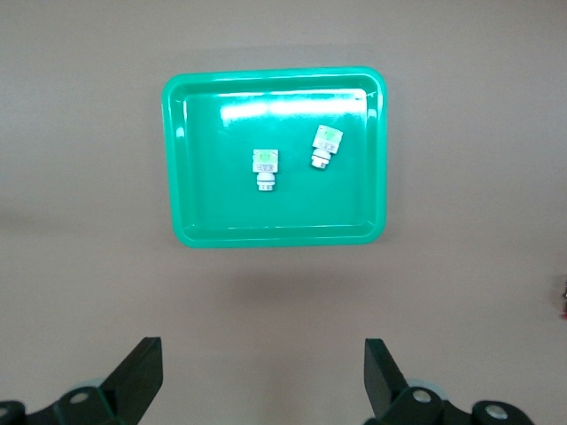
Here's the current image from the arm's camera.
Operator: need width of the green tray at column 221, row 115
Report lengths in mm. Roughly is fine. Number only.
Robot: 331
